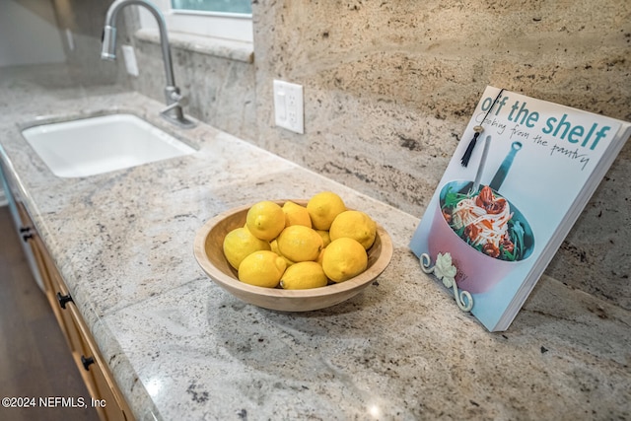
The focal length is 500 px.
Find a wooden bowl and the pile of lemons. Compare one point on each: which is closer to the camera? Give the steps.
Wooden bowl: at (278, 295), depth ~ 63.0 cm
Pile of lemons: at (300, 243), depth ~ 70.4 cm
Depths: 63.0 < 70.4
Closer to the camera: wooden bowl
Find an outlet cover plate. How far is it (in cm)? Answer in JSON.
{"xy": [289, 106], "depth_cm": 120.6}
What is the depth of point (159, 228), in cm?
94.9
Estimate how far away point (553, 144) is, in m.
0.654
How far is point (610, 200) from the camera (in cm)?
71.2
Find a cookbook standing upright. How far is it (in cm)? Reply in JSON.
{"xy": [513, 197], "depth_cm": 68.8}
